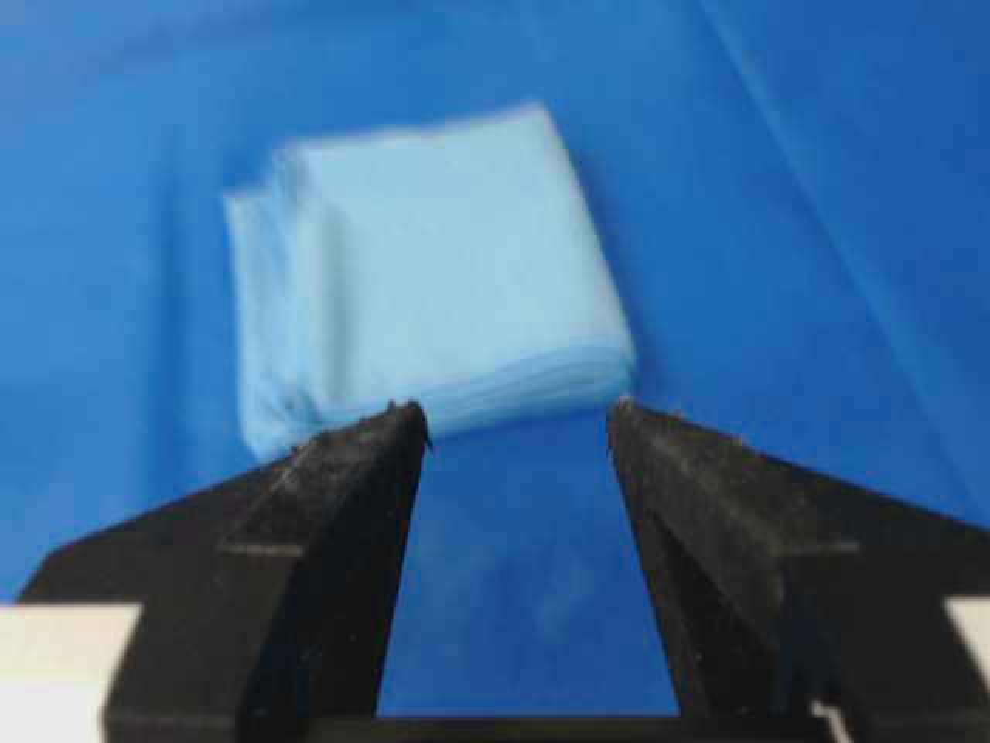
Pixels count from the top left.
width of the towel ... 14.9cm
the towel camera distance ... 40.4cm
